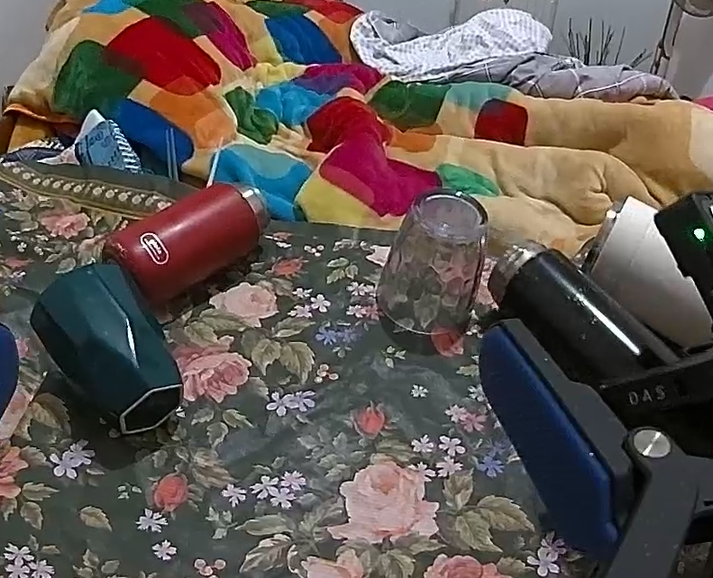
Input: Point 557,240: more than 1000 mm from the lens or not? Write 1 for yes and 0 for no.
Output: 0
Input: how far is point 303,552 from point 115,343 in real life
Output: around 153 mm
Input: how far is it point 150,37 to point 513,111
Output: around 584 mm
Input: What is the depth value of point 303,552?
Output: around 274 mm
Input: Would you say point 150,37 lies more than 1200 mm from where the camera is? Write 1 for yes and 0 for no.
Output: 0
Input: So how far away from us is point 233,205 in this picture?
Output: around 399 mm
